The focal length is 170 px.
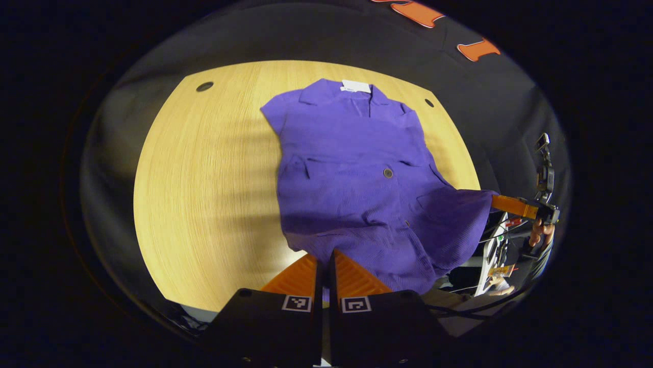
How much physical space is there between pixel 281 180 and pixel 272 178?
0.020m

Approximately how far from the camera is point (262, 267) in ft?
0.793

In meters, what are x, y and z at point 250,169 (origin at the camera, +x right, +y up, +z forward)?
(-0.147, 0.039, 0.287)

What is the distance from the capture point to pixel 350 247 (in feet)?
0.551

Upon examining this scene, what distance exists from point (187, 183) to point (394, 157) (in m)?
0.473

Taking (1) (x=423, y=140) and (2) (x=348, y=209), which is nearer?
(2) (x=348, y=209)

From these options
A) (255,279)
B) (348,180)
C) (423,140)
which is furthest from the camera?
(423,140)

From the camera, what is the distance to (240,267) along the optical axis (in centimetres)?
22.9

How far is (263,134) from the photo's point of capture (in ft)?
1.030

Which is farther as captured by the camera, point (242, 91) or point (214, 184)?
point (242, 91)

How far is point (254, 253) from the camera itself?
24.6 centimetres

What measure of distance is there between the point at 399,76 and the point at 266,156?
679 mm

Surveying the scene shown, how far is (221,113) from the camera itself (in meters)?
0.300

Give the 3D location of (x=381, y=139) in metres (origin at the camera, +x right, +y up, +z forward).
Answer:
(0.139, 0.140, 0.385)

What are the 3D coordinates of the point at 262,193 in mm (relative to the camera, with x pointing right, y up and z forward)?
(-118, -12, 280)

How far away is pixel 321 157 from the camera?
0.319m

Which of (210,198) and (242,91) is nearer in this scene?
(210,198)

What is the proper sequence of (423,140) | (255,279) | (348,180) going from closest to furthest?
(255,279), (348,180), (423,140)

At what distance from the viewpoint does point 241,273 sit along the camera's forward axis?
0.226 m

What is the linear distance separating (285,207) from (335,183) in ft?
0.359

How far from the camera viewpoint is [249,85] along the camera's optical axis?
0.343 meters

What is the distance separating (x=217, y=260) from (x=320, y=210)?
0.743 ft

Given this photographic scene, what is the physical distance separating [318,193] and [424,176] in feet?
0.973
